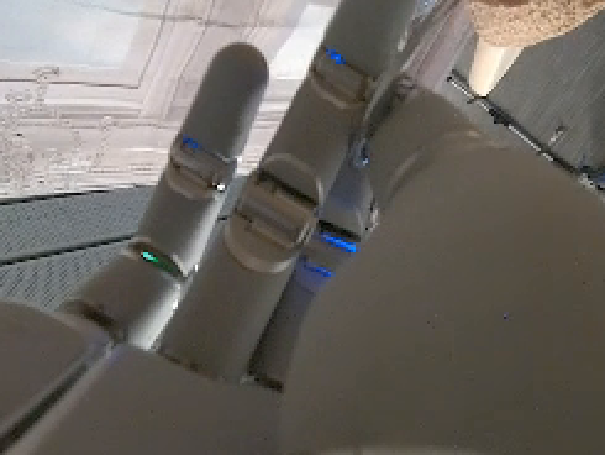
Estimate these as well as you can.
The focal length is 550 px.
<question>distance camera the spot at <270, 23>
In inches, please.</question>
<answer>24.6 inches</answer>
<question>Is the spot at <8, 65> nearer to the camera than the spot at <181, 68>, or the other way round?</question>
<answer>The spot at <8, 65></answer>
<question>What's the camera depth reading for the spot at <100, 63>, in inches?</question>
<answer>21.8 inches</answer>
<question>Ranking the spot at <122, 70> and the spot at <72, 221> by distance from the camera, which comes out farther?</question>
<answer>The spot at <72, 221></answer>
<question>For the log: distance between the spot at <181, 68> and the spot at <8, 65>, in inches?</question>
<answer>6.7 inches</answer>
